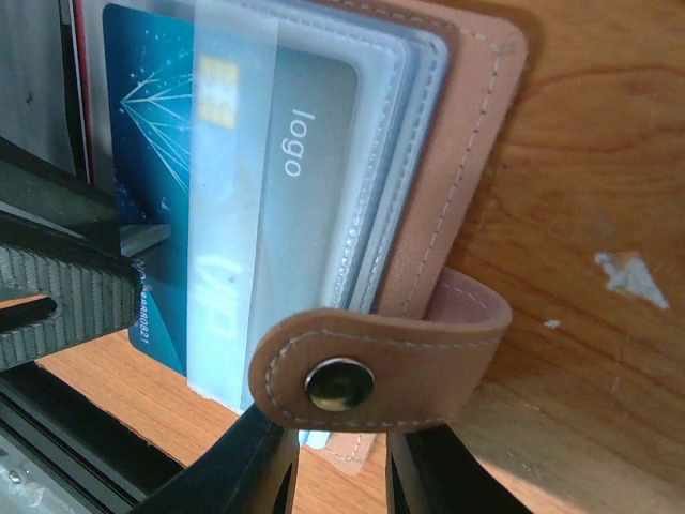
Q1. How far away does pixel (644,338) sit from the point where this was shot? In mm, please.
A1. 67

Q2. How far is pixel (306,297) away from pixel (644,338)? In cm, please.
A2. 5.8

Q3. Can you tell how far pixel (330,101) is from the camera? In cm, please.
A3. 6.6

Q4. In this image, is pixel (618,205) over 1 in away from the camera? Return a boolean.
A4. true

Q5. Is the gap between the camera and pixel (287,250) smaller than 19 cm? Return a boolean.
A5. true

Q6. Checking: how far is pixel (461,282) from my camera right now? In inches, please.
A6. 3.0

